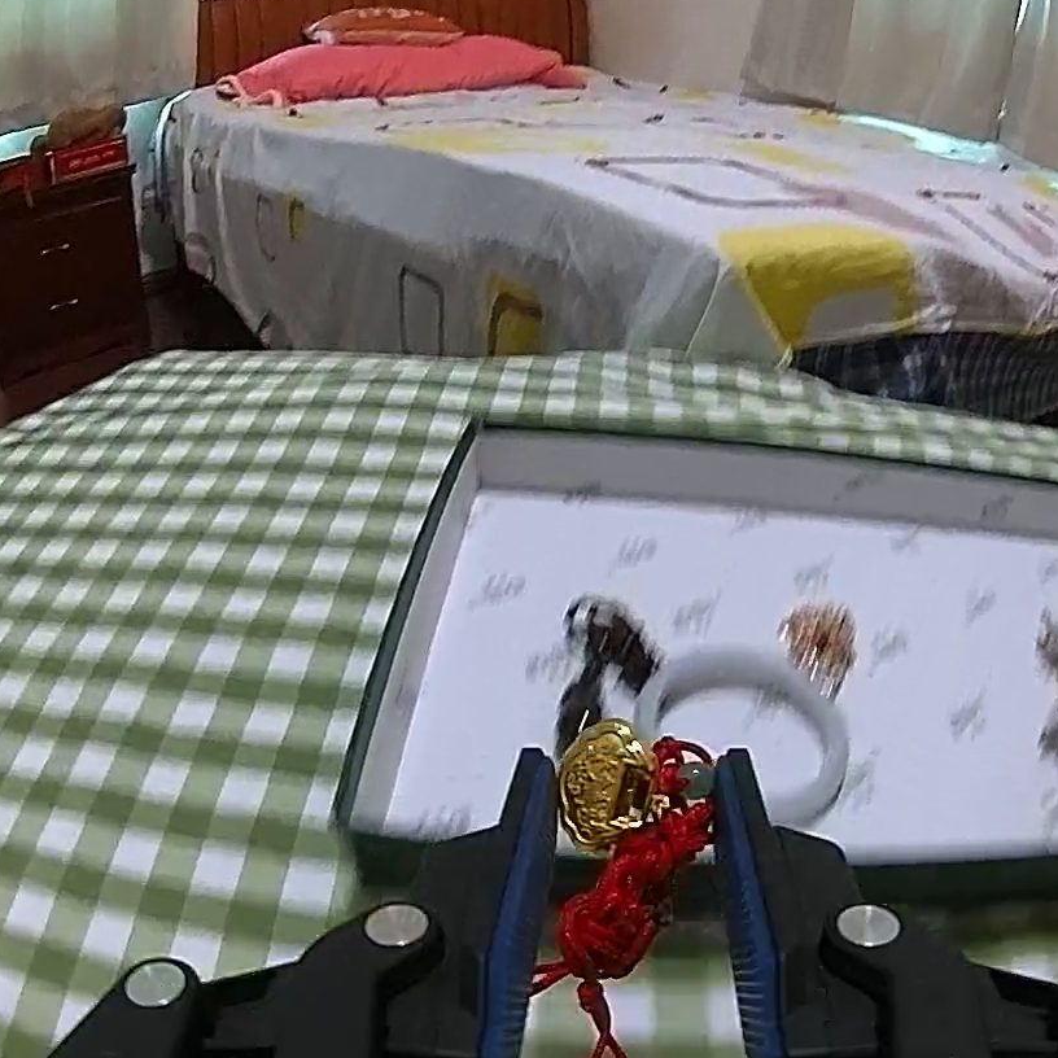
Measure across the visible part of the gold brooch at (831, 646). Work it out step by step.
Physical span ~ 3.0 cm
Endpoints: (794, 611), (852, 666)
Span in the image = sqrt((852 - 794)**2 + (666 - 611)**2) = 80 px
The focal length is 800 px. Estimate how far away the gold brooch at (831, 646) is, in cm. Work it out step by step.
Distance from the camera = focal length * physical span / span in the image = 800 * 3.0 / 80 = 30.0 cm
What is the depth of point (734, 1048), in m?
0.17
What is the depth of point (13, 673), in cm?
23.6
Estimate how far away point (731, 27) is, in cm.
197.2
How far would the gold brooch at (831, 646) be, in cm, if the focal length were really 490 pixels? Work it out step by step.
Distance from the camera = focal length * physical span / span in the image = 490 * 3.0 / 80 = 18.4 cm
